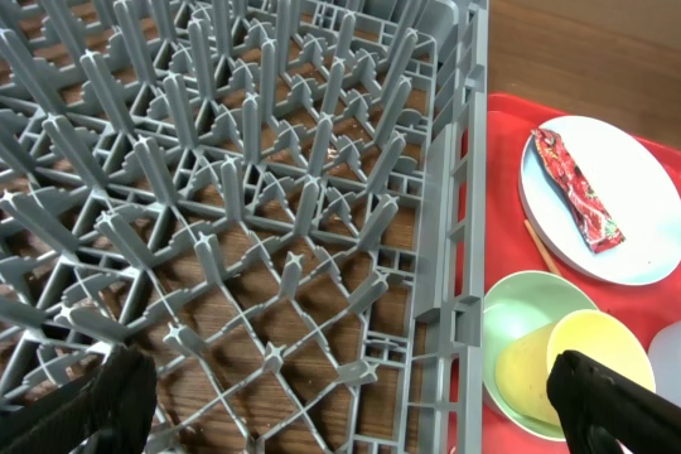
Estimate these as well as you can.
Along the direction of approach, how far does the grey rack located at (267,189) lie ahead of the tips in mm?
228

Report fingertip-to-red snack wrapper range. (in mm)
380

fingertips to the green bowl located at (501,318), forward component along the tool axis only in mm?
205

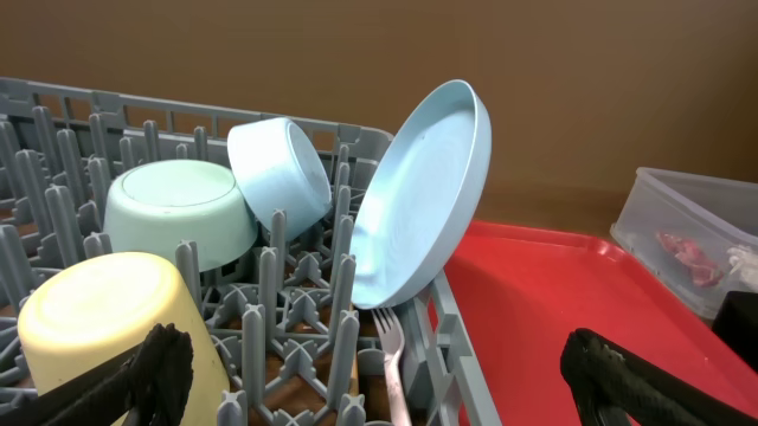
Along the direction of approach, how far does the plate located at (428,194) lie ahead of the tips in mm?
212

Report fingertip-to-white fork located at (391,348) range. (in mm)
196

